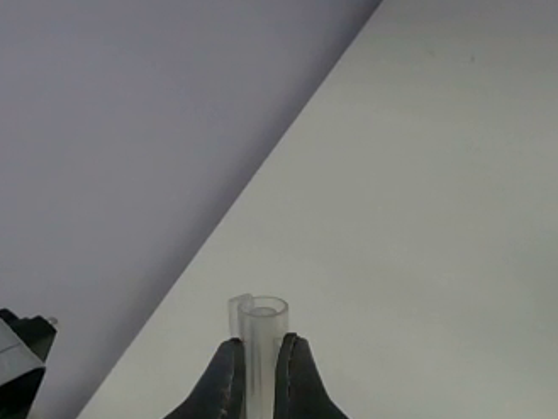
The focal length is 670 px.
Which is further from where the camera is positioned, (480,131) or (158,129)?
(158,129)

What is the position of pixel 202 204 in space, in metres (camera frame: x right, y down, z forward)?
(-0.082, -0.004, 0.731)

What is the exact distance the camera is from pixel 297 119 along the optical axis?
74.6cm

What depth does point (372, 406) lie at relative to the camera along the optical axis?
1.519ft

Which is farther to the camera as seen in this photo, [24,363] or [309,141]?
[309,141]

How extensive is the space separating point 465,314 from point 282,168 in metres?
0.301

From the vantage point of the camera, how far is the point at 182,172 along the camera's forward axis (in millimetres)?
710

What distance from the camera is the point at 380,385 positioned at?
1.539 ft

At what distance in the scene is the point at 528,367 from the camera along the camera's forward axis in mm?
410

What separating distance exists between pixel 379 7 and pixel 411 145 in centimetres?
24.8

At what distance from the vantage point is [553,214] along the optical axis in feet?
1.536

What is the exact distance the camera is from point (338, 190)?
0.630m

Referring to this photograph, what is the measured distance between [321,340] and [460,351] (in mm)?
123

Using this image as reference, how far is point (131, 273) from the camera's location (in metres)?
0.702

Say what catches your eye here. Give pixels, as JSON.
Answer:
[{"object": "clear pen cap", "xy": [258, 316]}]

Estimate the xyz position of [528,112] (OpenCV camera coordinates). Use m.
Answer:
(0.200, -0.077, 0.542)

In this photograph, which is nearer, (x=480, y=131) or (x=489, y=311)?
(x=489, y=311)

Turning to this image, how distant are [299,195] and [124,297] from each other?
0.703ft
